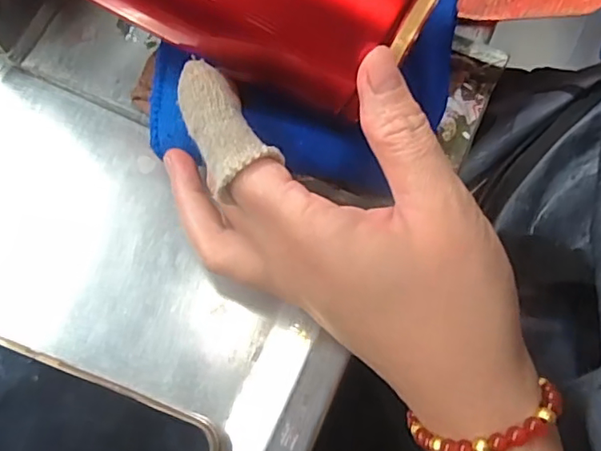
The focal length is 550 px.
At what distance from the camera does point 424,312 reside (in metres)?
0.18

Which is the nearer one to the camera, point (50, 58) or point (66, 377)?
point (66, 377)

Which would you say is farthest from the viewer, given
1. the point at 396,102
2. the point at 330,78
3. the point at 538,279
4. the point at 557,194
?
the point at 557,194

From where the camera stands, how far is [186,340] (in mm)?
267

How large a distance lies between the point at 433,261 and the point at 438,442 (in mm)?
64

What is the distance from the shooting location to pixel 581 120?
0.33m

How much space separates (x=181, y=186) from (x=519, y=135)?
223 millimetres

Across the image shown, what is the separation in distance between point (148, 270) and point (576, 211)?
228 millimetres

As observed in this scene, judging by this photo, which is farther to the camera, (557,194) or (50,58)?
(557,194)

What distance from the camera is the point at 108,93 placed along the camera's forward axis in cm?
28.7

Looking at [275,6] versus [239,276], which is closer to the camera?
[275,6]

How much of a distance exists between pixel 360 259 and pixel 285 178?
3.9cm

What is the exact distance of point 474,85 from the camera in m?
0.29

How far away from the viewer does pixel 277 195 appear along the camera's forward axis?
0.625ft

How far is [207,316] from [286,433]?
65 mm

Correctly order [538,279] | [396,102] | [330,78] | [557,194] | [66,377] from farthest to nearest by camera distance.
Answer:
[557,194] → [538,279] → [66,377] → [330,78] → [396,102]

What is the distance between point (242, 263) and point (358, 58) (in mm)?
93

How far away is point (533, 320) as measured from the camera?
285mm

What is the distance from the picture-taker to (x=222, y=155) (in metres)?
0.20

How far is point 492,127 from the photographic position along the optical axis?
36.7 centimetres

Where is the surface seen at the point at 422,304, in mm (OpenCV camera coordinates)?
(38, 25, 178)

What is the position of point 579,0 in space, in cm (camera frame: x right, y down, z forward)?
(16.0, -13.0, 32.3)

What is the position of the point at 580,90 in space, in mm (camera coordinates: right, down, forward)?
(173, -84, 349)
